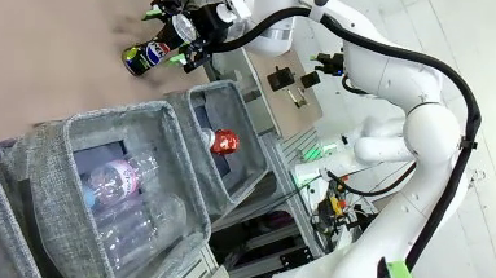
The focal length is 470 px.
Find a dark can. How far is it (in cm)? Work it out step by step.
Position in the image: (178, 32)
Endpoints: (126, 66), (191, 23)
Apparent size = sqrt((191 - 126)**2 + (66 - 23)**2) = 78 px
Actual size ~ 13.9 cm
Distance = focal length * actual size / apparent size = 470 * 13.9 / 78 = 83.8 cm
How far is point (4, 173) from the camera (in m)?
0.473
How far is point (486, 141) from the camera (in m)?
3.225
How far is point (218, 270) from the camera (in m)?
1.129
